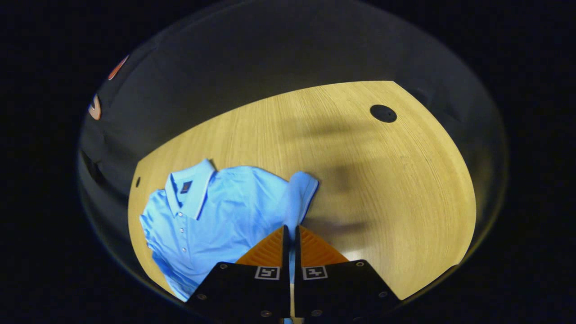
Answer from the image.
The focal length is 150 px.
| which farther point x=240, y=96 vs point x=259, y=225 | point x=240, y=96 |
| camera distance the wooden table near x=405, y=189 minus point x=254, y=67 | -7 centimetres |
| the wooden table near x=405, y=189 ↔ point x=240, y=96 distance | 36 centimetres |
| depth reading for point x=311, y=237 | 11 centimetres |
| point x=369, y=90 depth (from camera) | 24 centimetres |
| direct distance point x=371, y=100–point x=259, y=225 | 32 centimetres |
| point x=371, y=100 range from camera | 23 centimetres |
